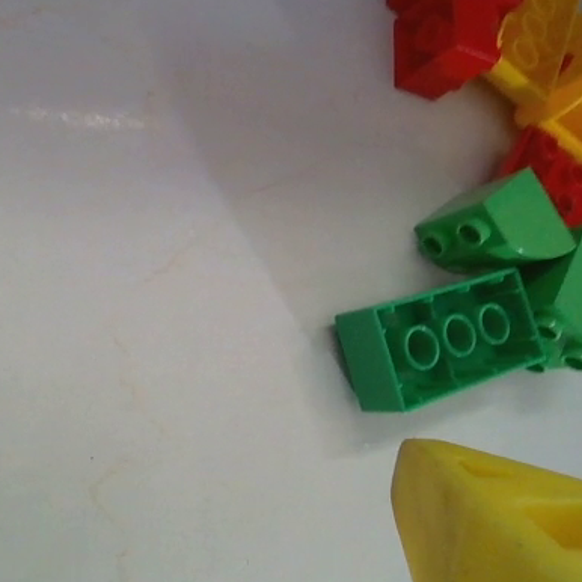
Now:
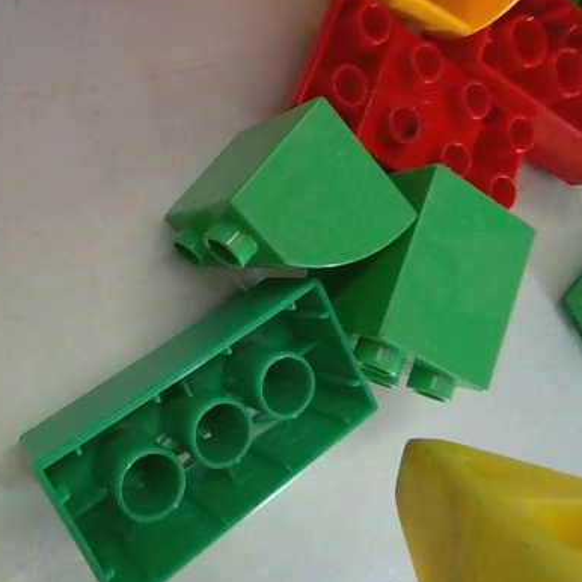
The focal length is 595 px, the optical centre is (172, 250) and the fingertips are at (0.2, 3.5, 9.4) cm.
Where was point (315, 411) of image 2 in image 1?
[506, 347]
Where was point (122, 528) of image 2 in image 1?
[405, 367]
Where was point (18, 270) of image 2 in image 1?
[339, 227]
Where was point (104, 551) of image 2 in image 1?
[398, 372]
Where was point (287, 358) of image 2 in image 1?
[494, 308]
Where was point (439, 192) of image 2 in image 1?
out of view
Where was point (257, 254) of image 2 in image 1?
[490, 238]
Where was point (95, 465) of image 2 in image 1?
[397, 323]
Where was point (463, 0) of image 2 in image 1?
out of view
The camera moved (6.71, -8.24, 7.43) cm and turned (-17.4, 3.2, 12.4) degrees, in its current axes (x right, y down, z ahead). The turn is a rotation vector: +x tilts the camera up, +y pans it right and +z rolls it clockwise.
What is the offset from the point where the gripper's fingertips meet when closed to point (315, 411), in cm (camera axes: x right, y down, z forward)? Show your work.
Same point in image 1: (506, 347)
Lens distortion: small
Corrected for the turn = (506, 347) rotated by (17.4, -3.2, -12.4) degrees = (461, 96)
Shift in y = 96 - 411 = -315 px
Pixels from centre = 96 - 250 = -154 px
Depth = (focal length * move down - pixels from centre * move ahead) / shift = (595 * (-8.24) - (-154) * 7.43) / (-315) = (-4902.8 - (-1144.22)) / (-315) = -3758.58 / (-315) = 11.9 cm
Right of the camera = (x - centre x) * depth / focal length = (315 - 172) * 11.9 / 595 = 2.9 cm
Down from the camera = (y - centre y) * depth / focal length = (411 - 250) * 11.9 / 595 = 3.2 cm
From the fingertips = (right, down, depth) - fingertips = (2.9, 3.2, 11.9) - (0.2, 3.5, 9.4) = (2.7, -0.3, 2.5) cm
Is that point where the fingertips would close? no
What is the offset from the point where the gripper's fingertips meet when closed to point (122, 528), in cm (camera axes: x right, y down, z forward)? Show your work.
Same point in image 1: (405, 367)
Lens distortion: small
Corrected for the turn = (405, 367) rotated by (17.4, -3.2, -12.4) degrees = (367, 137)
Shift in y = 137 - 528 = -391 px
Pixels from centre = 137 - 250 = -113 px
Depth = (focal length * move down - pixels from centre * move ahead) / shift = (595 * (-8.24) - (-113) * 7.43) / (-391) = (-4902.8 - (-839.59)) / (-391) = -4063.21 / (-391) = 10.4 cm
Right of the camera = (x - centre x) * depth / focal length = (122 - 172) * 10.4 / 595 = -0.9 cm
Down from the camera = (y - centre y) * depth / focal length = (528 - 250) * 10.4 / 595 = 4.9 cm
From the fingertips = (right, down, depth) - fingertips = (-0.9, 4.9, 10.4) - (0.2, 3.5, 9.4) = (-1.1, 1.4, 1.0) cm
Is that point where the fingertips would close? maybe
